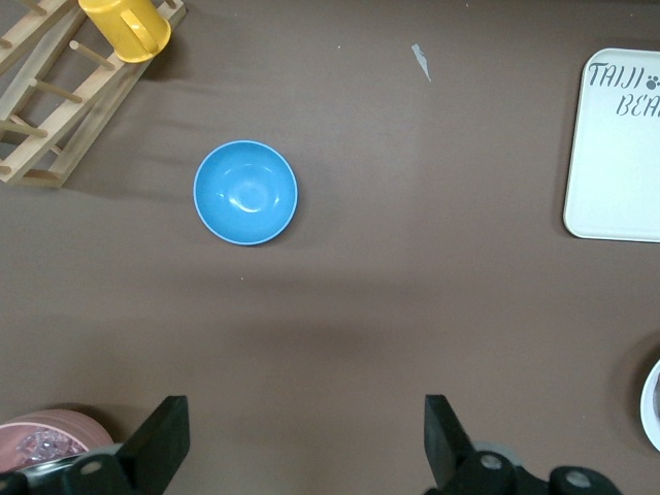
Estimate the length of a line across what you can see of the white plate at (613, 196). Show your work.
Physical span ~ 27.0 cm
Opposite edges: (612, 48), (612, 238)
Apparent span = 238 - 48 = 190 px
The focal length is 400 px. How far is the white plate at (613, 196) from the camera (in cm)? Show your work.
Distance from the camera = focal length * physical span / apparent span = 400 * 27.0 / 190 = 56.8 cm
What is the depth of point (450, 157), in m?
0.573
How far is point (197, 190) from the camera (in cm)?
53.0
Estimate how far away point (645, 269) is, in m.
0.604
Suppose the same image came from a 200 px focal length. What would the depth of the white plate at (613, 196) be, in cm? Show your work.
Distance from the camera = focal length * physical span / apparent span = 200 * 27.0 / 190 = 28.4 cm
